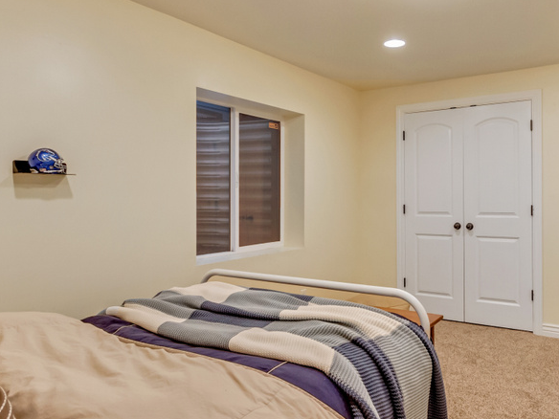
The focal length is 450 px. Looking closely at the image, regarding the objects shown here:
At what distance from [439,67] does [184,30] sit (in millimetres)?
2053

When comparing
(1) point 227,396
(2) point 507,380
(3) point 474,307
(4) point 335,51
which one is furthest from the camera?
(3) point 474,307

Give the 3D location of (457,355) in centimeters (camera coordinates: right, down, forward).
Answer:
(131, 107, 314)

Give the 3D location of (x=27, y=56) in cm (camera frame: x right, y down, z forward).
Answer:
(-113, -71, 226)

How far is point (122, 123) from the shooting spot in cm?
263

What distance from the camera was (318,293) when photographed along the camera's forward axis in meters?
3.67

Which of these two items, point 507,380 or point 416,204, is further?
point 416,204

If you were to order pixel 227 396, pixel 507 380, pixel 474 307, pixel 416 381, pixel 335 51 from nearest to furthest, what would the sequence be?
1. pixel 227 396
2. pixel 416 381
3. pixel 507 380
4. pixel 335 51
5. pixel 474 307

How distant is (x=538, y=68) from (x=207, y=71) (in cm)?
268

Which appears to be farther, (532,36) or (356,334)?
(532,36)

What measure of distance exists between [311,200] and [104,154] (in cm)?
184

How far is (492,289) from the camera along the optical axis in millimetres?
3756

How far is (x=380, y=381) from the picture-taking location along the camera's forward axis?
140 centimetres

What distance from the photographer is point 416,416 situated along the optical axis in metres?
1.50

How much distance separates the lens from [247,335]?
152 centimetres

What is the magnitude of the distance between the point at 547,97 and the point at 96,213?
3421 millimetres

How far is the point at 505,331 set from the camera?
11.9 feet

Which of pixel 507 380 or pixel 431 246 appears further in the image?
pixel 431 246

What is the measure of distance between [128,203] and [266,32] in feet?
4.56

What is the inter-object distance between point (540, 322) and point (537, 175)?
1.25 metres

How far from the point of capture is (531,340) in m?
3.38

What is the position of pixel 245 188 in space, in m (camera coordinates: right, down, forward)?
(-0.25, -0.17, 3.71)

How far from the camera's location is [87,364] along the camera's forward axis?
142cm
